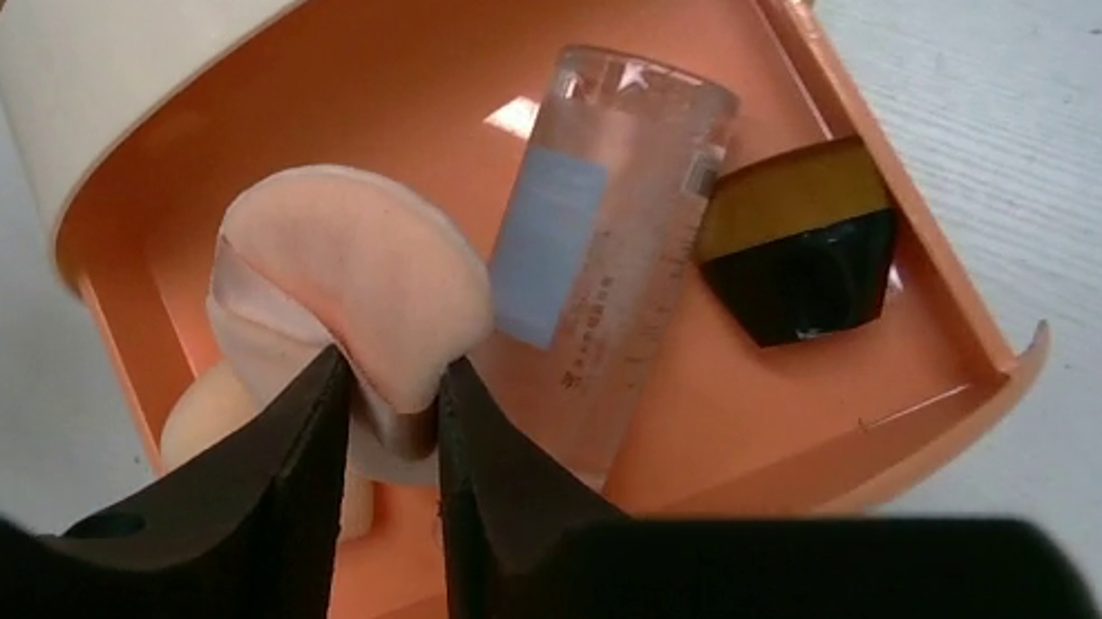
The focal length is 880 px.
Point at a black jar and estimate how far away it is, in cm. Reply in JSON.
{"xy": [801, 264], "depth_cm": 18.0}
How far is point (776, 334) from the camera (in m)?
0.19
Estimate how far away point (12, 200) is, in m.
0.52
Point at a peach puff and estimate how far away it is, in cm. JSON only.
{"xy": [349, 275], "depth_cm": 14.3}
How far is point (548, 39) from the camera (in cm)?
21.6
